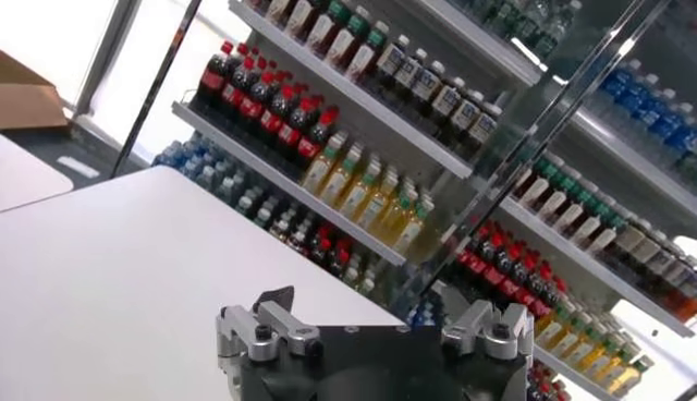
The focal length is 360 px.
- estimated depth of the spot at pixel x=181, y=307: 39.7 cm.
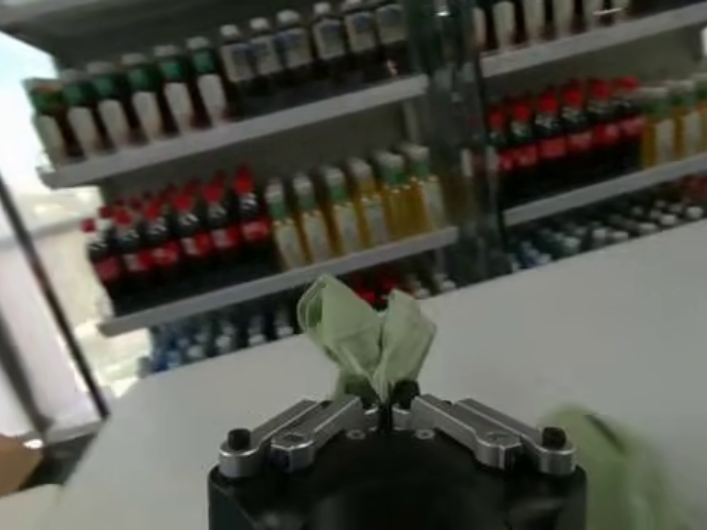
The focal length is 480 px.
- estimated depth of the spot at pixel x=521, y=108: 115.9 cm.
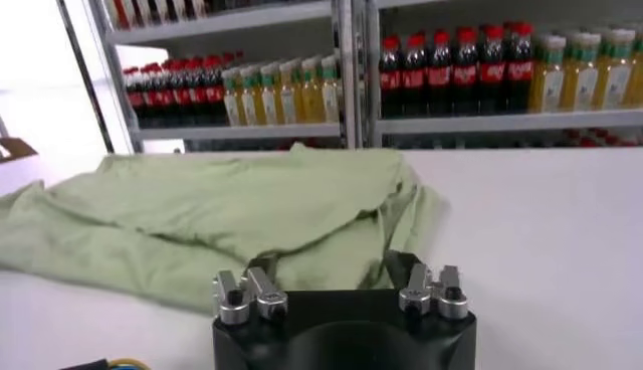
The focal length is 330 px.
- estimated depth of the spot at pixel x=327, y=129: 107.7 cm.
